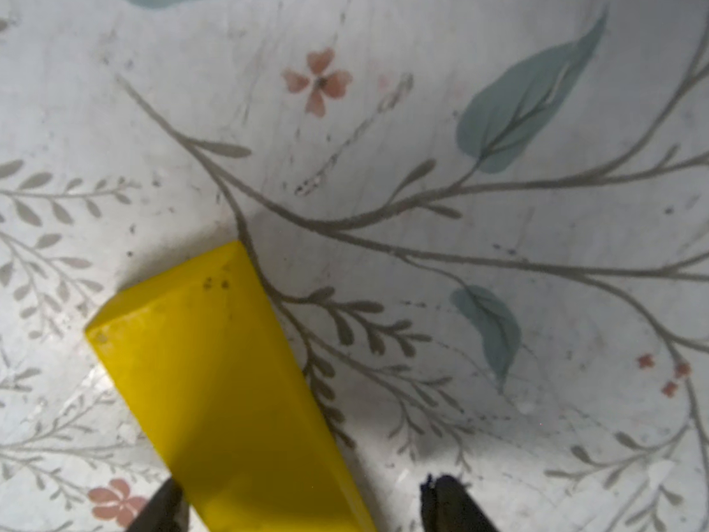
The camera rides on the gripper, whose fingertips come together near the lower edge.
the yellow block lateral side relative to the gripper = Left
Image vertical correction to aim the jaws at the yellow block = Up
